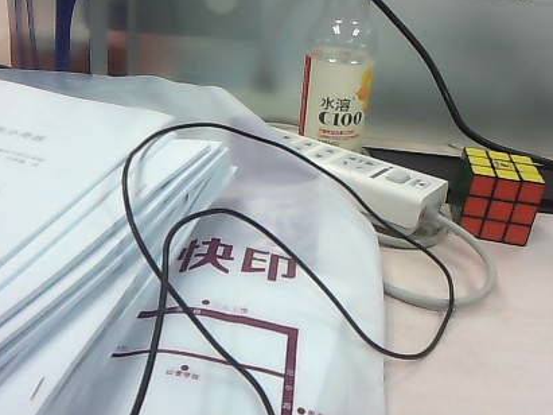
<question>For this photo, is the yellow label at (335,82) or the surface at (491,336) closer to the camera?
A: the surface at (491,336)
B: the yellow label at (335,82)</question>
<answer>A</answer>
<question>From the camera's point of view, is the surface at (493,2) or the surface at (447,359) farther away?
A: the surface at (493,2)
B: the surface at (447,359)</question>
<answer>A</answer>
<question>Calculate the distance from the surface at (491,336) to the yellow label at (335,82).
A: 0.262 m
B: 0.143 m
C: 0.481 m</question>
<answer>A</answer>
